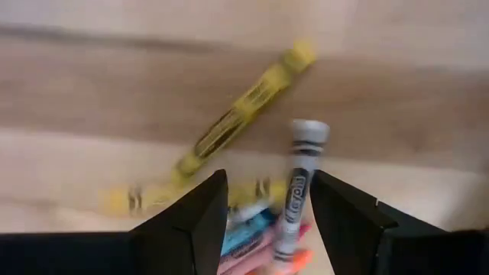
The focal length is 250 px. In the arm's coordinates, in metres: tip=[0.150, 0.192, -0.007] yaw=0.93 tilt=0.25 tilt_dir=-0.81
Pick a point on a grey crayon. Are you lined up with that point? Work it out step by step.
Grey crayon: pixel (297, 187)
Where the gripper would land: (272, 170)
Offset right in the picture ≈ 0.011 m
Offset up in the picture ≈ -0.007 m
Picture right, in the arm's axes = (cos(yaw), sin(yaw)) = (cos(0.93), sin(0.93)) = (0.598, 0.802)
Picture up, in the arm's axes = (-sin(yaw), cos(yaw)) = (-0.802, 0.598)
Move = offset right · picture right + offset up · picture up = 0.011 · (0.598, 0.802) + (-0.007) · (-0.802, 0.598) = (0.012, 0.005) m
New position = tip + move = (0.150, 0.192) + (0.012, 0.005) = (0.162, 0.197) m
Distance to move = √(0.012² + 0.005²) = 0.013 m
Lined up (within 0.02 m)? 0.013 < 0.02, so yes
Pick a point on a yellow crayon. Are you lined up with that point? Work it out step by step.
Yellow crayon: pixel (243, 108)
Where the gripper would land: (272, 170)
Offset right in the picture ≈ -0.013 m
Offset up in the picture ≈ 0.033 m
Picture right, in the arm's axes = (cos(yaw), sin(yaw)) = (cos(0.93), sin(0.93)) = (0.598, 0.802)
Picture up, in the arm's axes = (-sin(yaw), cos(yaw)) = (-0.802, 0.598)
Move = offset right · picture right + offset up · picture up = -0.013 · (0.598, 0.802) + 0.033 · (-0.802, 0.598) = (-0.034, 0.009) m
New position = tip + move = (0.150, 0.192) + (-0.034, 0.009) = (0.116, 0.201) m
Distance to move = √((-0.034)² + 0.009²) = 0.035 m
Lined up (within 0.02 m)? 0.035 ≥ 0.02, so no
